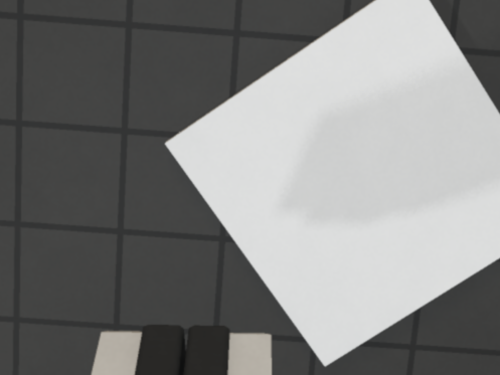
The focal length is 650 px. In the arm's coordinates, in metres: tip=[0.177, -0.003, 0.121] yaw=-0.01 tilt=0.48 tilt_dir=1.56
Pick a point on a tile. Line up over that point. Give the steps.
Tile: at (366, 173)
Spot straight below the gripper: (203, 284)
Error right in the picture ≈ 0.032 m
Error up in the picture ≈ 0.024 m
Picture right, in the arm's axes = (cos(yaw), sin(yaw)) = (cos(-0.01), sin(-0.01)) = (1.000, -0.010)
Picture up, in the arm's axes = (-sin(yaw), cos(yaw)) = (0.010, 1.000)
Move = error right × picture right + error up × picture up = 0.032 × (1.000, -0.010) + 0.024 × (0.010, 1.000) = (0.032, 0.024) m
Goal = tip + move = (0.177, -0.003) + (0.032, 0.024) = (0.209, 0.021) m
Distance to move = √(0.032² + 0.024²) = 0.040 m
Lined up already (within 0.02 m)? 0.040 ≥ 0.02, so no
